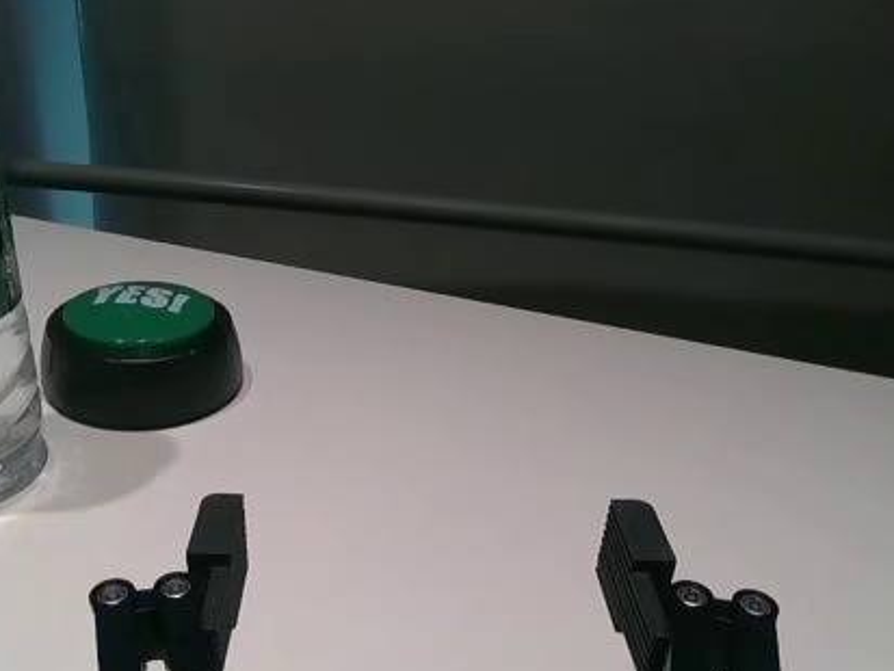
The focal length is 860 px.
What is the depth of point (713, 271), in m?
0.78
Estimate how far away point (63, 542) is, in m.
0.28
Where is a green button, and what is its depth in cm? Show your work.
Position in the image: (143, 314)
Edge pixels: (63, 316), (213, 316)
Span in pixels = 213 - 63 = 150 px
Actual span ≈ 6.0 cm
Depth = focal length × actual span / span in pixels = 860 × 6.0 / 150 = 34.4 cm
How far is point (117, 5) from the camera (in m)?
0.82
